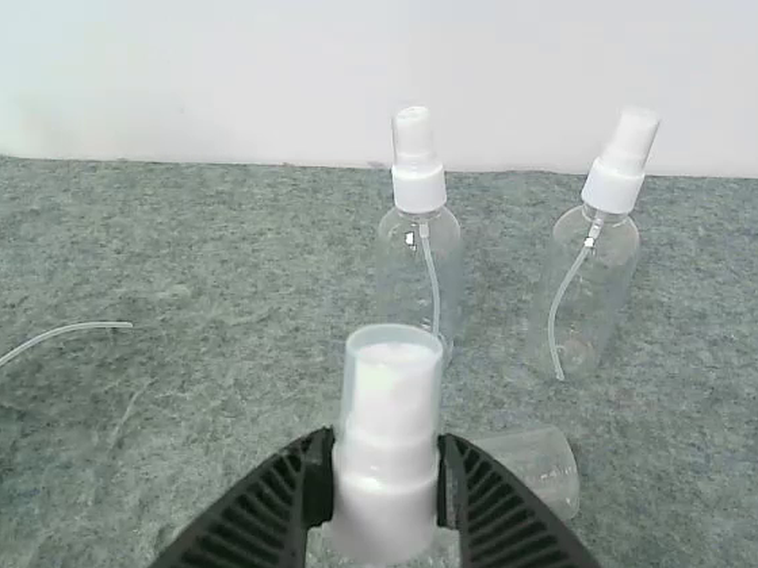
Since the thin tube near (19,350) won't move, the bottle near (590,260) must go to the left in the image to meet it.
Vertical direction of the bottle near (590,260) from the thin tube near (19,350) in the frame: up
